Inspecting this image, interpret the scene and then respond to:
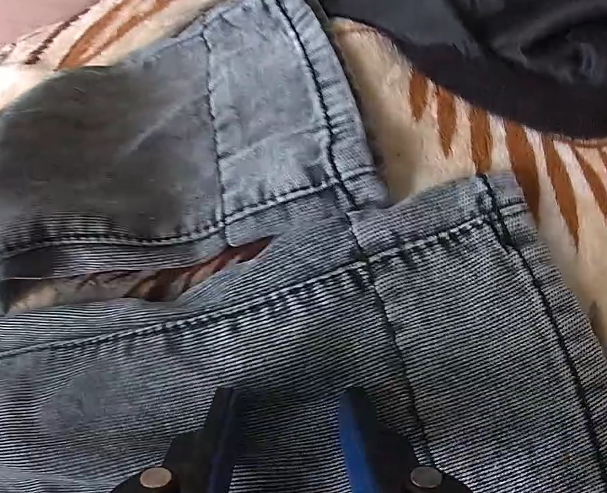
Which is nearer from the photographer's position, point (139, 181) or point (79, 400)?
point (79, 400)

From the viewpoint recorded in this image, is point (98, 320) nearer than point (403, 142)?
Yes

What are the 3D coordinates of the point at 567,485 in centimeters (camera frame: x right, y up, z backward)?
(7.2, -6.1, -8.0)

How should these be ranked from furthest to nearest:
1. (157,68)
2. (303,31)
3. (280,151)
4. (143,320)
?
(157,68)
(303,31)
(280,151)
(143,320)

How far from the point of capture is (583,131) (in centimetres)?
14.5

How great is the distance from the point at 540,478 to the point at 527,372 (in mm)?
31

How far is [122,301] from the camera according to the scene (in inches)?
5.81

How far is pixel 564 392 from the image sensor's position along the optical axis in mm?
95

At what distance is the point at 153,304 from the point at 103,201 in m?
0.052

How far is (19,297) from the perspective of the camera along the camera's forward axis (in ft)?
0.540

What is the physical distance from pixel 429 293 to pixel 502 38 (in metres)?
0.125

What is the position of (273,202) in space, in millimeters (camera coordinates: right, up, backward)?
(-11, 16, -151)

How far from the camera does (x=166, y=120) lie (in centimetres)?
19.3

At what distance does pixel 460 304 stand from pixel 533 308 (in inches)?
0.92

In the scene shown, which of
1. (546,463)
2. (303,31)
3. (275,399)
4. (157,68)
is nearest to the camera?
(546,463)

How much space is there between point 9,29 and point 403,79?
506 millimetres

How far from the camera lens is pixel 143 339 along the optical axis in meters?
0.132

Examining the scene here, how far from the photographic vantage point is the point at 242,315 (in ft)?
0.419

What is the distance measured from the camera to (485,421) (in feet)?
0.319

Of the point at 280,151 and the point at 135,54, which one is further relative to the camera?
the point at 135,54

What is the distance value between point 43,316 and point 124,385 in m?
0.062

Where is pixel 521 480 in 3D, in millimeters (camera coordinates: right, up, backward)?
(59, -60, -85)

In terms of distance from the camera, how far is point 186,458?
0.081 metres
